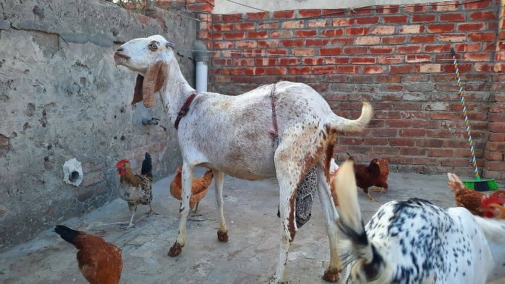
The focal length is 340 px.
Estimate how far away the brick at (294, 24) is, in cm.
601.2
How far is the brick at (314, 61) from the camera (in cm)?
596.5
